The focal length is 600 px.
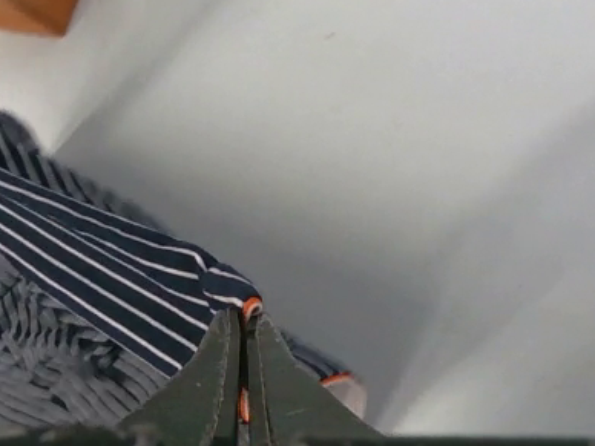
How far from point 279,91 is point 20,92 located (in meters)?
0.198

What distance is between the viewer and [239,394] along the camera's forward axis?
0.308 ft

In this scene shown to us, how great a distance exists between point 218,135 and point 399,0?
0.342 feet

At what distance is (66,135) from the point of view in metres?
0.352

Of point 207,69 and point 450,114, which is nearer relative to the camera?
point 450,114

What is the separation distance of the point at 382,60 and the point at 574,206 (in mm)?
102

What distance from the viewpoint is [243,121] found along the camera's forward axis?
29.7 centimetres

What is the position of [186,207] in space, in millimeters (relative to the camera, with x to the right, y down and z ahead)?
(-56, -8, 299)

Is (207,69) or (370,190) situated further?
(207,69)

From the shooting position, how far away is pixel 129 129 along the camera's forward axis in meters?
0.330

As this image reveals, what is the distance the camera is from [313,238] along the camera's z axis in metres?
0.264

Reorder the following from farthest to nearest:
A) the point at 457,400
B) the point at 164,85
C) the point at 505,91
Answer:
the point at 164,85
the point at 505,91
the point at 457,400

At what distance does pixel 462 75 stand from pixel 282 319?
0.126 metres

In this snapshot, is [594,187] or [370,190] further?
[370,190]

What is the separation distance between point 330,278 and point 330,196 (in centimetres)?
3.6

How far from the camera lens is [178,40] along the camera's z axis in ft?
1.082

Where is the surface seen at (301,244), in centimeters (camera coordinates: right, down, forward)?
(0.1, 1.0, 26.6)

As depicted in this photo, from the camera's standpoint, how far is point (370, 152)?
0.863 ft

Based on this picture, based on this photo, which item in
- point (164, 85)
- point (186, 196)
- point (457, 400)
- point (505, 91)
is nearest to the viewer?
point (457, 400)

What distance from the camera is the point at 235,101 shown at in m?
0.302

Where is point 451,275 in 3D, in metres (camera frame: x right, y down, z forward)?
(0.059, 0.020, 0.235)

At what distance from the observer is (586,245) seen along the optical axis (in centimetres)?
21.8

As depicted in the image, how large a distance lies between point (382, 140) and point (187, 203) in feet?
0.334
